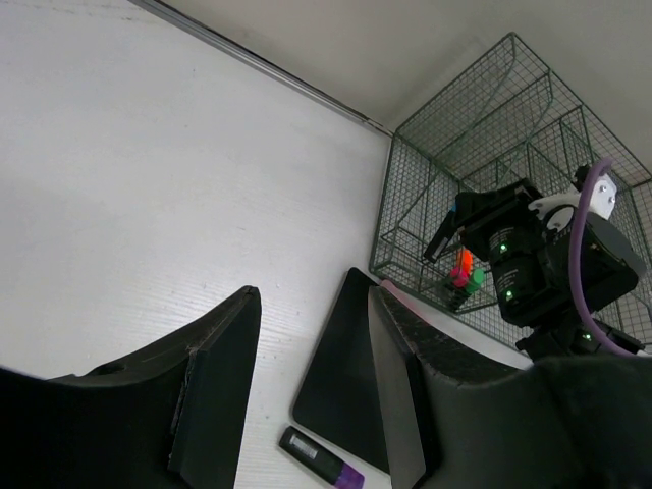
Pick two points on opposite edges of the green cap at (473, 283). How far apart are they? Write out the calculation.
Real span ≈ 3.9 cm
Edges: (469, 293), (481, 269)
Span in pixels = √((481 - 469)² + (293 - 269)²) = 27 px
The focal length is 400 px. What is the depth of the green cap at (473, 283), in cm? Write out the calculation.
Depth = focal length × real span / span in pixels = 400 × 3.9 / 27 = 57.8 cm
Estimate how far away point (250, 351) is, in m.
0.132
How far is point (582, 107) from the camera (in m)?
0.655
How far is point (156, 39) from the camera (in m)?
0.522
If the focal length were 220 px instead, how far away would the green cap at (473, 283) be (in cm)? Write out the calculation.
Depth = focal length × real span / span in pixels = 220 × 3.9 / 27 = 31.8 cm
